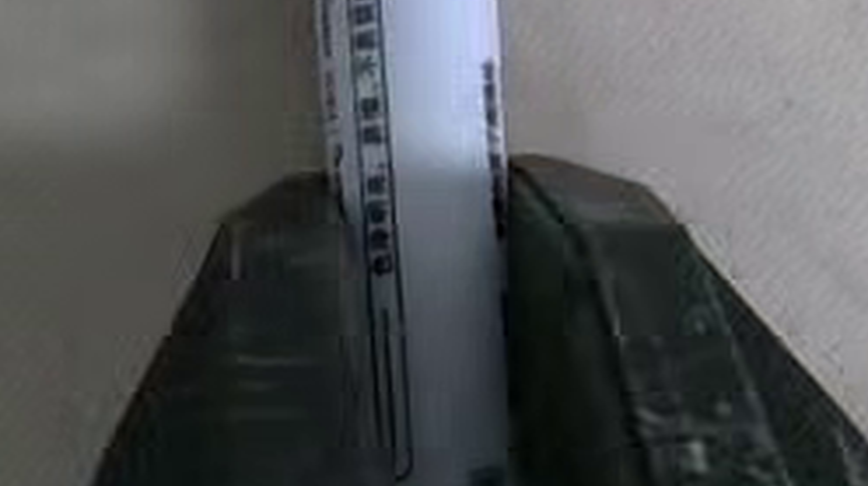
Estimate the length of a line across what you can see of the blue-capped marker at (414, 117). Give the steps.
Real size ≈ 1.2 cm
Endpoints: (322, 125), (500, 111)
Apparent size = sqrt((500 - 322)^2 + (125 - 111)^2) = 179 px
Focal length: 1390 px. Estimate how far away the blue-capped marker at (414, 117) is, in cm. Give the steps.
Depth = focal length * real size / apparent size = 1390 * 1.2 / 179 = 9.3 cm
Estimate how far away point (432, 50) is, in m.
0.096
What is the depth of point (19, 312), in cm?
11.7
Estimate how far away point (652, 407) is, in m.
0.068
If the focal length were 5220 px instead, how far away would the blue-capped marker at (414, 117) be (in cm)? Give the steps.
Depth = focal length * real size / apparent size = 5220 * 1.2 / 179 = 35.0 cm
